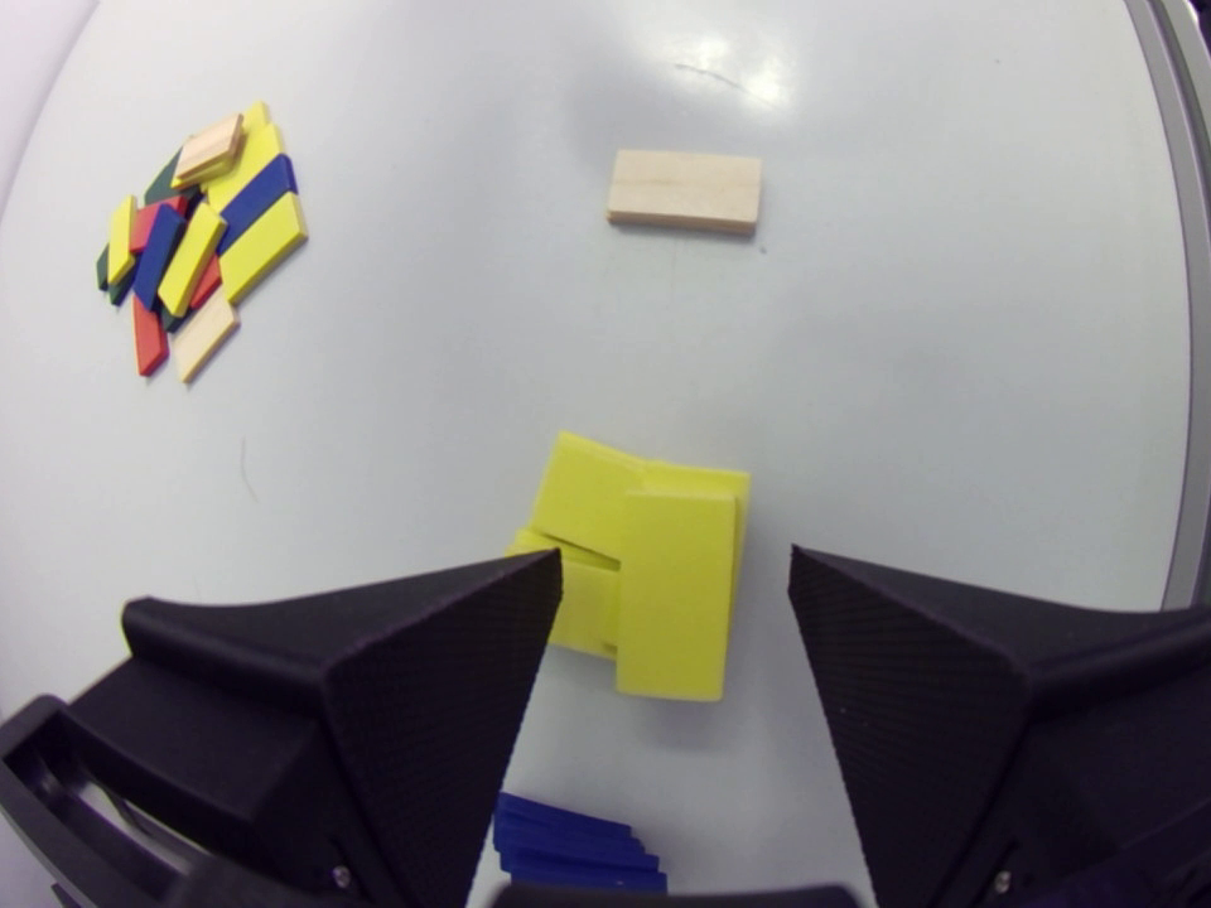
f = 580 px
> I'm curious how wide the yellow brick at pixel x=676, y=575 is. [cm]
2.2 centimeters
